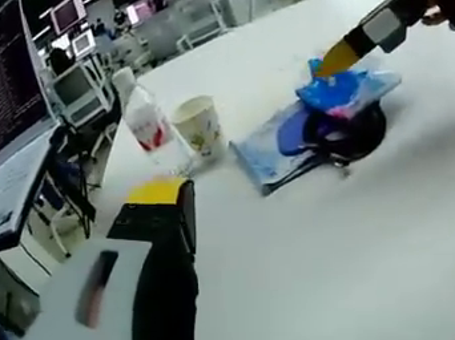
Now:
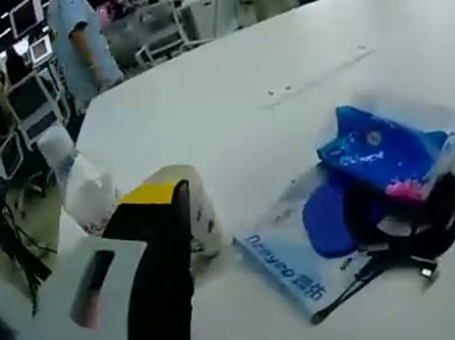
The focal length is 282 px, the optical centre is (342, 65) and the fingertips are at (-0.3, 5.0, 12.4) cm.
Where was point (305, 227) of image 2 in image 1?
[277, 138]
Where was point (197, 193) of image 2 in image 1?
[209, 112]
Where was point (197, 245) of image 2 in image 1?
[206, 148]
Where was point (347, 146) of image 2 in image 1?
[316, 87]
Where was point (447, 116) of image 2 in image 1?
[375, 62]
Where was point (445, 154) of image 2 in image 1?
[364, 87]
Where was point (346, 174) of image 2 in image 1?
[309, 104]
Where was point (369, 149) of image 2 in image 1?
[328, 88]
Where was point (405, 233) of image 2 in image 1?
[335, 139]
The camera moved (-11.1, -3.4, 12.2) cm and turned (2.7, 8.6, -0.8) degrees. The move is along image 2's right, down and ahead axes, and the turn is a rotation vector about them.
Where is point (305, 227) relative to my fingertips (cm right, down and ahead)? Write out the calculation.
In image 1: (277, 138)
Lens distortion: noticeable, but triangulation still works here
With the camera's turn undone = (277, 138) rotated by (-2.7, -8.6, 0.8) degrees = (228, 155)
Parallax in x = 228 - 305 = -77 px
Pixels from centre = 228 - 342 = -114 px
Depth = (focal length * move right - pixels from centre * move ahead) / parallax = (282 * (-11.1) - (-114) * 12.2) / (-77) = (-3130.2 - (-1390.8)) / (-77) = -1739.4 / (-77) = 22.6 cm
Right of the camera ≈ -3.4 cm
Down from the camera ≈ 14.9 cm
From the fingertips = (right, down, depth) - fingertips = (-3.4, 14.9, 22.6) - (-0.3, 5.0, 12.4) = (-3.1, 9.9, 10.2) cm
Between the fingers? no
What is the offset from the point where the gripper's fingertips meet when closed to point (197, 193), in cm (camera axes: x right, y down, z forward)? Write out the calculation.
In image 1: (209, 112)
Lens distortion: too large to triangulate
Estimated depth ≈ 20.0 cm
Right of the camera ≈ -12.4 cm
Down from the camera ≈ 11.0 cm
From the fingertips = (right, down, depth) - fingertips = (-12.4, 11.0, 20.0) - (-0.3, 5.0, 12.4) = (-12.1, 6.0, 7.6) cm
Between the fingers? no
